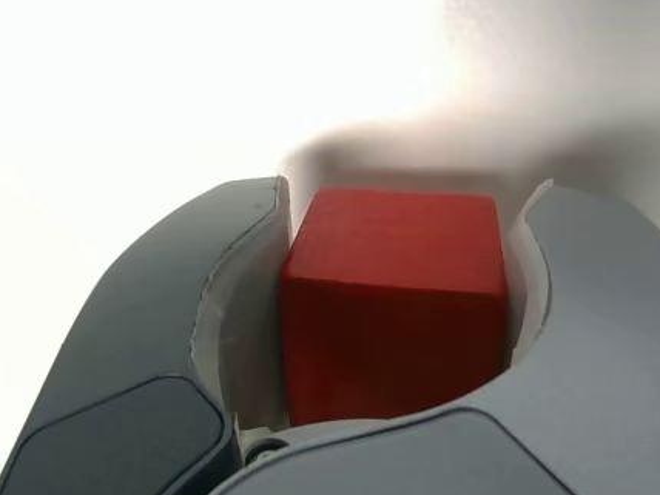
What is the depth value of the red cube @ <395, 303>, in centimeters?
10.9 cm
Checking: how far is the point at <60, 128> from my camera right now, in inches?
6.7 in
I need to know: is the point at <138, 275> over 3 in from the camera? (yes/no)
yes
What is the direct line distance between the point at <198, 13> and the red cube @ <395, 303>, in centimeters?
9.2 cm
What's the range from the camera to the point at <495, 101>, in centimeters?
14.8 cm
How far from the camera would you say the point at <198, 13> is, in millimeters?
149 mm
